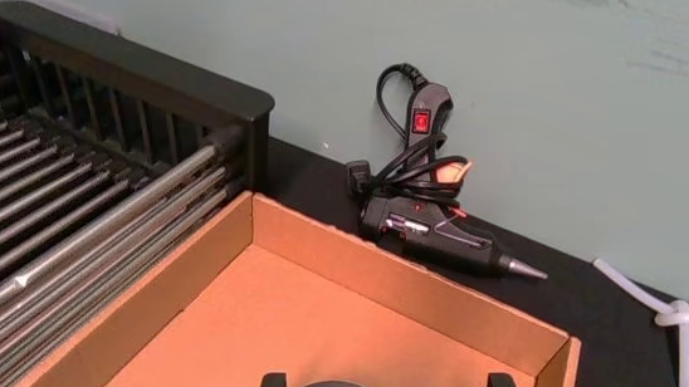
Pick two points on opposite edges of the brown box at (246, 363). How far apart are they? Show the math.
Actual size ≈ 23.2 cm
Opposite edges: (40, 363), (576, 363)
Size in pixels = 576 - 40 = 536 px
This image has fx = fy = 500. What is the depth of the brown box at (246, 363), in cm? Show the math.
Depth = focal length · actual size / size in pixels = 500 · 23.2 / 536 = 21.6 cm
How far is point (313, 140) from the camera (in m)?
0.399
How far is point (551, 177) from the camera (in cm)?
32.6
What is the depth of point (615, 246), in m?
0.334
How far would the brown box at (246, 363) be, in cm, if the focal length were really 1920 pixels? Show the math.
Depth = focal length · actual size / size in pixels = 1920 · 23.2 / 536 = 83.1 cm
